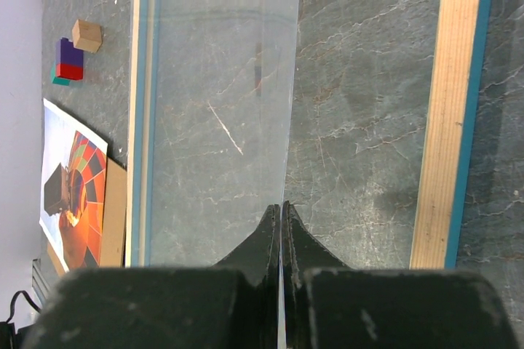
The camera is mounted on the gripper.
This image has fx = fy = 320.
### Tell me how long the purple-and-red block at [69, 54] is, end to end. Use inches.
2.3 in

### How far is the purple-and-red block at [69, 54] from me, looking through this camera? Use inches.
20.1 in

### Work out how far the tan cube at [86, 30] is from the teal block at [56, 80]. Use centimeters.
17.6 cm

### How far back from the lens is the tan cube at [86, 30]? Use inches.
17.7 in

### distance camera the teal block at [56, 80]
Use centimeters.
56.5 cm

